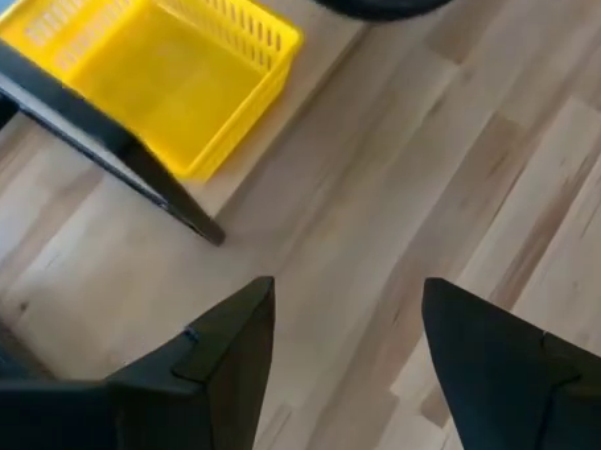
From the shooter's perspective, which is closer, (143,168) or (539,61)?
(143,168)

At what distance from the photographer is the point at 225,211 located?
0.33m

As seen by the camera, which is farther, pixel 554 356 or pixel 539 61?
pixel 539 61

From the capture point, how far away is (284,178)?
33.4 centimetres

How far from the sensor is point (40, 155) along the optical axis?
346 mm

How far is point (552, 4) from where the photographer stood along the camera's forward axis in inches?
14.22

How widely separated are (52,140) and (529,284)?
1.269 ft

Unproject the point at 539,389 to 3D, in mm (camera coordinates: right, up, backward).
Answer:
(35, -24, -60)

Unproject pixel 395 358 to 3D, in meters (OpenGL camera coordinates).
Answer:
(0.068, -0.095, -0.302)

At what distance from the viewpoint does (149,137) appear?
1.017 feet

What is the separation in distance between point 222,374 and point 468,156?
0.32 m

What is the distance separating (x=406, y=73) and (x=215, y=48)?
154mm

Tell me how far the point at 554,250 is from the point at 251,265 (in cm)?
22.9

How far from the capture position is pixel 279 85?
0.938 ft

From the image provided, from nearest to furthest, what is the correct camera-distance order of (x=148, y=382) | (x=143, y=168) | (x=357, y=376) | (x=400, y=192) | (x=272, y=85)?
1. (x=148, y=382)
2. (x=143, y=168)
3. (x=272, y=85)
4. (x=357, y=376)
5. (x=400, y=192)

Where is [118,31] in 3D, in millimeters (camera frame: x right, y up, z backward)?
(-135, 144, -320)

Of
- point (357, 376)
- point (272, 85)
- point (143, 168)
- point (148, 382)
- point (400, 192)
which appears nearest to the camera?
point (148, 382)

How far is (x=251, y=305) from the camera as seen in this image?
8.6cm

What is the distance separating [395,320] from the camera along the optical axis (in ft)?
1.01

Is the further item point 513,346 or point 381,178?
point 381,178

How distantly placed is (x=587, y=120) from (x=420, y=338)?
22.5 centimetres

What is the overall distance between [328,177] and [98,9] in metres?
0.20

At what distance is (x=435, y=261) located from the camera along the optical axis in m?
0.32
